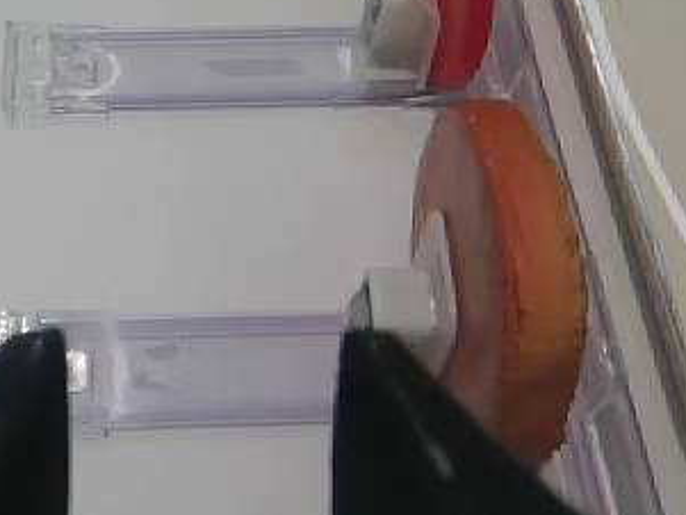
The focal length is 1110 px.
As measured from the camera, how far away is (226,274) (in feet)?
1.158

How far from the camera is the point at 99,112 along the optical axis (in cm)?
37.7

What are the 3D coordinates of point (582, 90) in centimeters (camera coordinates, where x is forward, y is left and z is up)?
(40.3, -8.3, 5.9)

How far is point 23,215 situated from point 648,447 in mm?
199

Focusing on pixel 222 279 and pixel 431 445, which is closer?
pixel 431 445

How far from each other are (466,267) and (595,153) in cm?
12.7

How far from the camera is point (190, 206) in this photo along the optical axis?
363 millimetres

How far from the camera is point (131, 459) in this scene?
0.321 m

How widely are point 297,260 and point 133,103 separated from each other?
0.269 ft

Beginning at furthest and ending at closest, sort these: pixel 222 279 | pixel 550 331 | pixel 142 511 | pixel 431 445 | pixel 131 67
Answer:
pixel 131 67
pixel 222 279
pixel 142 511
pixel 550 331
pixel 431 445

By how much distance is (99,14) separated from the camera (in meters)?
0.398

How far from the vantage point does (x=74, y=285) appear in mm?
344

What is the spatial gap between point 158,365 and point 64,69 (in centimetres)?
11.7

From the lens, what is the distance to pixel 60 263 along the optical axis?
34.7 centimetres

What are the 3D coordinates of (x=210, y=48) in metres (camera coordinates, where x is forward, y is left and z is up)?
(0.396, 0.047, 0.075)

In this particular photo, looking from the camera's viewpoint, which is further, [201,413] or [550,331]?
[201,413]

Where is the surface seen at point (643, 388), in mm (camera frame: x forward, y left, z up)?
(353, -87, -37)

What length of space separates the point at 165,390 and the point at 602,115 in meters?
0.178

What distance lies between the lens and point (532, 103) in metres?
0.395

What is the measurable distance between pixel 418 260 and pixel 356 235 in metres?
0.049

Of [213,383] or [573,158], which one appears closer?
[213,383]

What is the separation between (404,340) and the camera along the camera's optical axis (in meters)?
0.307

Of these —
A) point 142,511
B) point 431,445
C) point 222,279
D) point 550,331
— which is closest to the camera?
point 431,445
